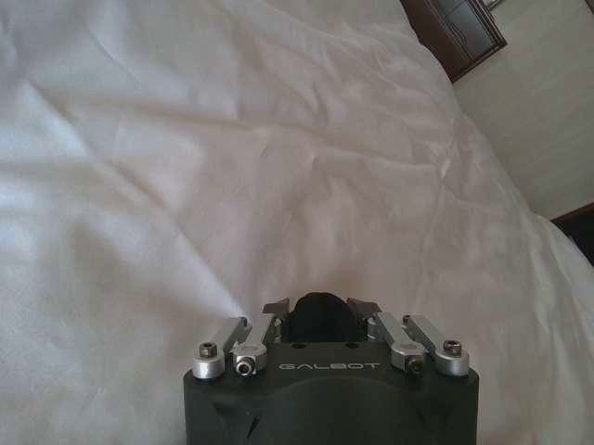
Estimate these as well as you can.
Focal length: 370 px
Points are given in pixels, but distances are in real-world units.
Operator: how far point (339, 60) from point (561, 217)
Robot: 345.4 centimeters
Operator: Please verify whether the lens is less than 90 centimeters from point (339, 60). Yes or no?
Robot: yes
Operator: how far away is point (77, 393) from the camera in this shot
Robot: 13.9 centimeters
